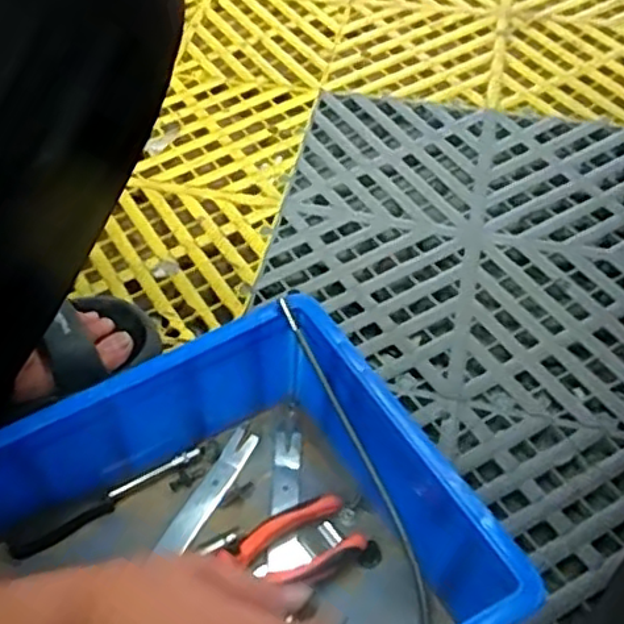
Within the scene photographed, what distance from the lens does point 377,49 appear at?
39.11 inches

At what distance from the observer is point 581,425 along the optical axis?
67.2 centimetres

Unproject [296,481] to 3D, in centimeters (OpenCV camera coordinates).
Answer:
(-1.5, 13.7, 61.5)

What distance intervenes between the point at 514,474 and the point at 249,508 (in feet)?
0.70

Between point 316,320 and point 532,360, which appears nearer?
point 316,320

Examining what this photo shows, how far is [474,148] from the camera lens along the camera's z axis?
0.88 m

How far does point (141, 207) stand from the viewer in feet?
2.68

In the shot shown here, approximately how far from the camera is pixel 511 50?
0.99 metres

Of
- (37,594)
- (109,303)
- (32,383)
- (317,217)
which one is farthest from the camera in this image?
(317,217)

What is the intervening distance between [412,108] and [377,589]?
1.859ft

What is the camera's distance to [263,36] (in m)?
1.01

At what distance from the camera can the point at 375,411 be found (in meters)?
0.53

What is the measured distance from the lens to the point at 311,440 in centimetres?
64.1

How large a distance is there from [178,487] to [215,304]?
197 millimetres

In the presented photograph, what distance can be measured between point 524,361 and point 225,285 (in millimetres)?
283

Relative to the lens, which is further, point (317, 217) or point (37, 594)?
point (317, 217)

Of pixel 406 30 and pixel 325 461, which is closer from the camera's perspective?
pixel 325 461

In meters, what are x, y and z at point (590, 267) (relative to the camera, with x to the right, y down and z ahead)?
(0.261, -0.042, 0.777)

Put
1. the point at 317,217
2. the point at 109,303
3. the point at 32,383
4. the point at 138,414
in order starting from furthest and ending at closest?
the point at 317,217
the point at 109,303
the point at 32,383
the point at 138,414

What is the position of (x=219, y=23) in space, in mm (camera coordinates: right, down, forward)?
(-131, -396, 1034)

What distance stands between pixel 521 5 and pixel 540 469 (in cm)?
67.0

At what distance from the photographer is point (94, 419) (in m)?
0.53

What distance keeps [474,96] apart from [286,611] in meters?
0.70
